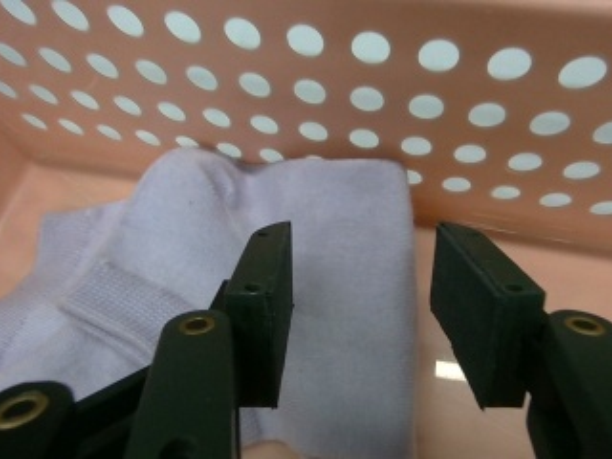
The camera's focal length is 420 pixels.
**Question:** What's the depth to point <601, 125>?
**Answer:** The camera is 9.4 centimetres from point <601, 125>.

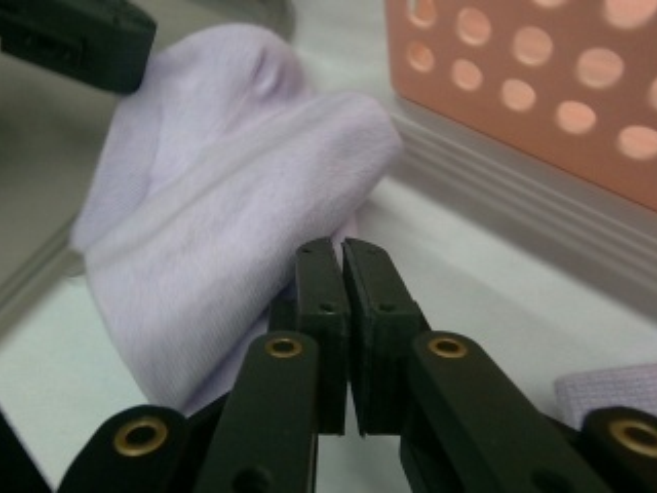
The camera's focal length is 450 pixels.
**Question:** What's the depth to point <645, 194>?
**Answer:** The camera is 11.9 centimetres from point <645, 194>.

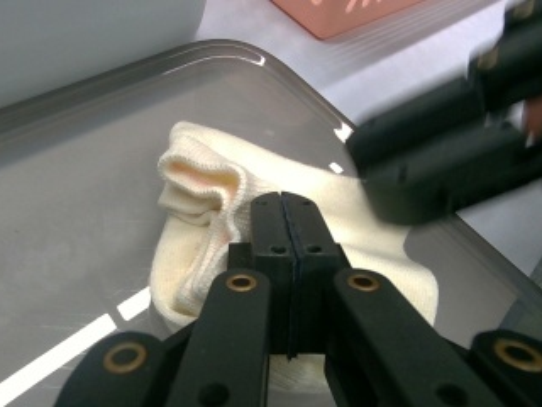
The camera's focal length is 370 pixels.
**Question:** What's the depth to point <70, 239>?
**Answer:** The camera is 11.4 centimetres from point <70, 239>.

